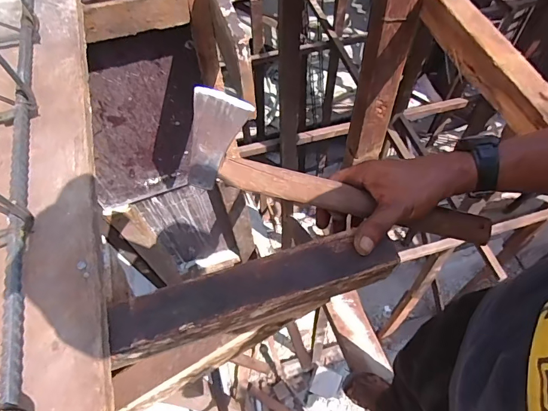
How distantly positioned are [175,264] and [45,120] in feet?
3.74

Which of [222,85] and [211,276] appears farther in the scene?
[222,85]

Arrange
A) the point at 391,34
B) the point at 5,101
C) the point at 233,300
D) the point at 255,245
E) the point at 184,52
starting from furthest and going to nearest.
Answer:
the point at 255,245, the point at 184,52, the point at 391,34, the point at 5,101, the point at 233,300

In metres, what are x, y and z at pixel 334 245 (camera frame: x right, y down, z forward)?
(0.060, 0.040, 0.378)

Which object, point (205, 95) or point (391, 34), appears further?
point (391, 34)

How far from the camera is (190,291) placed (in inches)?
14.12

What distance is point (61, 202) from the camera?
381mm

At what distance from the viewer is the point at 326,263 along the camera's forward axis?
0.37m

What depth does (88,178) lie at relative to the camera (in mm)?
393

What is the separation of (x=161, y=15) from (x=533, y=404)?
0.71 m

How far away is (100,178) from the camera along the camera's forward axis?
38.10 inches

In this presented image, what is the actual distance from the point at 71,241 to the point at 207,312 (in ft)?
0.47

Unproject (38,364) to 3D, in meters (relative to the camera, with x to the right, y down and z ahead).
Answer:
(-0.187, 0.126, 0.302)

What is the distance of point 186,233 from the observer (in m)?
1.39

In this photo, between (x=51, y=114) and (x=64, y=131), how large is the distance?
0.03 metres

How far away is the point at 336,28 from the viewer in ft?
7.21

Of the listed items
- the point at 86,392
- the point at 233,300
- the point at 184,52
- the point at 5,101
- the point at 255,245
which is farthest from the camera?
the point at 255,245

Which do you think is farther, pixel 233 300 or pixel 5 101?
pixel 5 101

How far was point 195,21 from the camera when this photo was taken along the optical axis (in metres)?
0.69

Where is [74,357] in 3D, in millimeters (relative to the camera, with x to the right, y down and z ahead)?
(-160, 122, 305)

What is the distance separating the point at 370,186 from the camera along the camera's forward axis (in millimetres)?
395

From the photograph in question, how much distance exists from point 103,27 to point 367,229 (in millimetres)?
548

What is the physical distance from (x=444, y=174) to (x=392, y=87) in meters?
0.42
